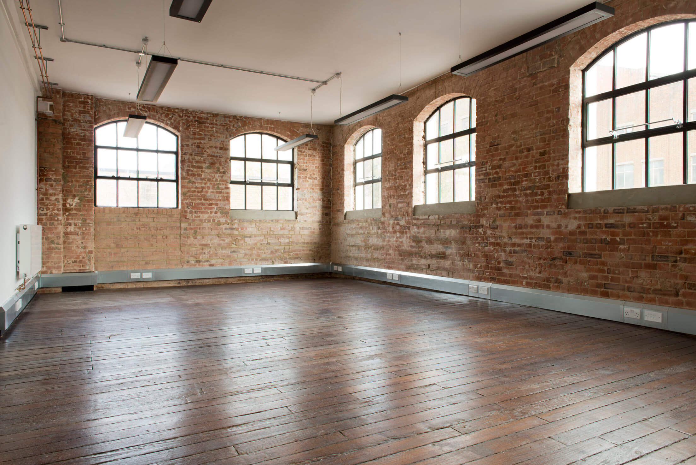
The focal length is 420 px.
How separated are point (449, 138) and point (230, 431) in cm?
681

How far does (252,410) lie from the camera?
2.68 m

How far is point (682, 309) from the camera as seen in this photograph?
454cm

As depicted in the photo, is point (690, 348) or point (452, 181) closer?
point (690, 348)

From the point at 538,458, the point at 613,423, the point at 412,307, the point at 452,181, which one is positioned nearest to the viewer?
the point at 538,458

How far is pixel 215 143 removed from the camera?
9.97 meters

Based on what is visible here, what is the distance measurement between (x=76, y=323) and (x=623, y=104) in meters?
7.43

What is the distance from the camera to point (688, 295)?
4.53 metres

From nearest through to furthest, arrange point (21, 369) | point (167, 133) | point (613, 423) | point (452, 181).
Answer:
point (613, 423) < point (21, 369) < point (452, 181) < point (167, 133)

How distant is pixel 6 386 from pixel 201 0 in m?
3.42

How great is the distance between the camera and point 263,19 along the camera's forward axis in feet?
18.4

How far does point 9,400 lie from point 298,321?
9.83 feet

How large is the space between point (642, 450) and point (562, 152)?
4.47 m

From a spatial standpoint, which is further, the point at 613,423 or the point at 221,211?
the point at 221,211

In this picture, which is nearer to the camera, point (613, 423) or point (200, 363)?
point (613, 423)

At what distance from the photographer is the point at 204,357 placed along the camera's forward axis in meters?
3.83

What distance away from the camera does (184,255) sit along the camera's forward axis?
9594mm

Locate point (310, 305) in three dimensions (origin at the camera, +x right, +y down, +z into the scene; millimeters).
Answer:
(-594, 1135, 6578)

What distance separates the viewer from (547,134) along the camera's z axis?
599cm

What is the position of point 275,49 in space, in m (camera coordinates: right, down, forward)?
(-1.13, -2.86, 6.59)

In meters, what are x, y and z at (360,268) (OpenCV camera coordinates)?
(0.29, 0.86, 10.04)

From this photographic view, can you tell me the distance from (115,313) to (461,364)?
4.88 m

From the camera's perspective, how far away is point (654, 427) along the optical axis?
2.43 meters
